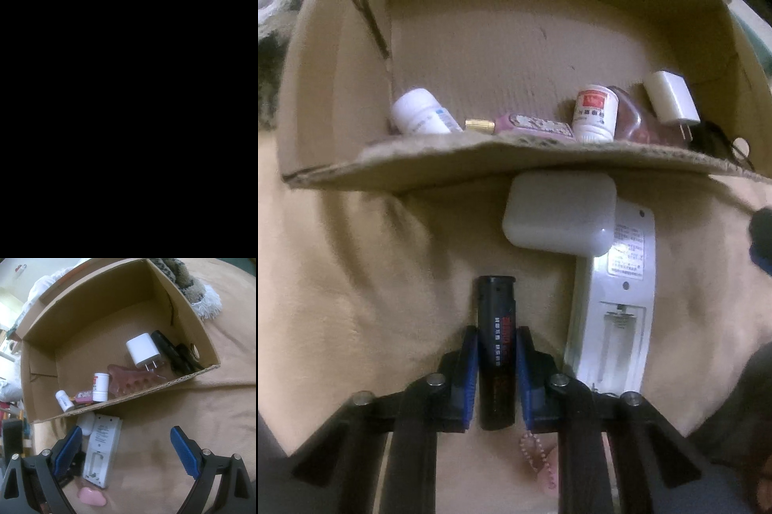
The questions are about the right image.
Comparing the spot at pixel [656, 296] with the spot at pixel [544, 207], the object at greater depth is the spot at pixel [656, 296].
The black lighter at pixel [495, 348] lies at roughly 10.3 cm from the camera.
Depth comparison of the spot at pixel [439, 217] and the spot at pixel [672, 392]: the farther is the spot at pixel [672, 392].
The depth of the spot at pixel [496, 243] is 12.2 cm.
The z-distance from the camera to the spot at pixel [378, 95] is 10.4 cm.
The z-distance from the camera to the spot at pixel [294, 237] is 9.9 cm.
